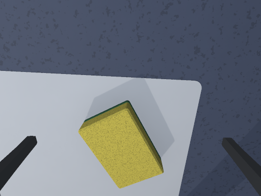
Input: Work out how far the surface at [65, 180] is from the sponge at [122, 145]. Use centimetres. Tell me briefly.
Output: Looks like 13.2cm.
Input: Which object has the greater depth, the surface at [65, 180] or the sponge at [122, 145]? Answer in a sentence.
Output: That would be the surface at [65, 180].
Input: Give the depth of the surface at [48, 182] relative to the camera. Use centimetres. Answer in a sentence.
Output: Its depth is about 25.1cm.
